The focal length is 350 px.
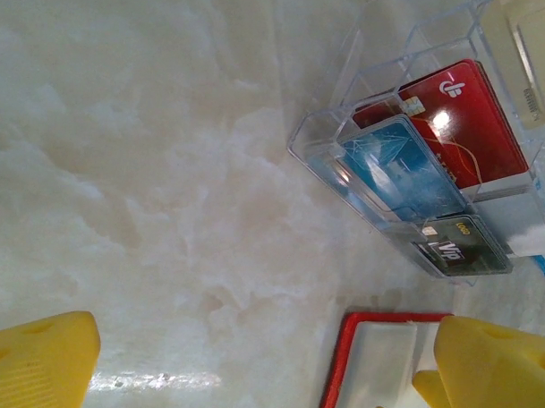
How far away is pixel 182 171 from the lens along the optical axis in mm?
155

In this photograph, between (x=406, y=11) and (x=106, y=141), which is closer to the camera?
(x=106, y=141)

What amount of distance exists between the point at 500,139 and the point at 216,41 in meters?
0.14

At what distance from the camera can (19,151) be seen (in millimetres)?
119

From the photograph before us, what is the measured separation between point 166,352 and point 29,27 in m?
0.14

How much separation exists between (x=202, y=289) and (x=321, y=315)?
9.0 centimetres

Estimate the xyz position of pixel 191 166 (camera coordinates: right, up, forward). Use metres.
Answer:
(-0.037, 0.017, 0.158)

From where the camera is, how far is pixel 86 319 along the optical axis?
87 millimetres

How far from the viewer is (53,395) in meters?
0.07

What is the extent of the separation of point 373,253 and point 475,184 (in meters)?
0.08

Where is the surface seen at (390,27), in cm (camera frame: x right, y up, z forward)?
(7.4, 11.1, 22.2)

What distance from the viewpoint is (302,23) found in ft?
0.60

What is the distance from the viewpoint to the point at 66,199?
13.0 centimetres

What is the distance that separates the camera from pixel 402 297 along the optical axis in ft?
0.91

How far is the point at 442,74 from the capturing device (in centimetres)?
15.0

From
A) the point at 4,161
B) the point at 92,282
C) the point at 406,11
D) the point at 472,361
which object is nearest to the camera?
the point at 472,361

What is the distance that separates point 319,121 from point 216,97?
0.195 ft

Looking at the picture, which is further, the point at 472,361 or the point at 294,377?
the point at 294,377

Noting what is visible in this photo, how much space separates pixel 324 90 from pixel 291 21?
0.04 meters

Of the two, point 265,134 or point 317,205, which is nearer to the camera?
point 265,134

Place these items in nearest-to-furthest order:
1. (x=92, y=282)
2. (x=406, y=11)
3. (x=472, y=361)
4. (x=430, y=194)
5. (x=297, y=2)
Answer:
(x=472, y=361)
(x=92, y=282)
(x=297, y=2)
(x=430, y=194)
(x=406, y=11)

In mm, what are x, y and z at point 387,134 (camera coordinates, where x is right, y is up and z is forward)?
(54, 33, 166)

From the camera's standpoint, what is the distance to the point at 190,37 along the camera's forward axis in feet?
0.49
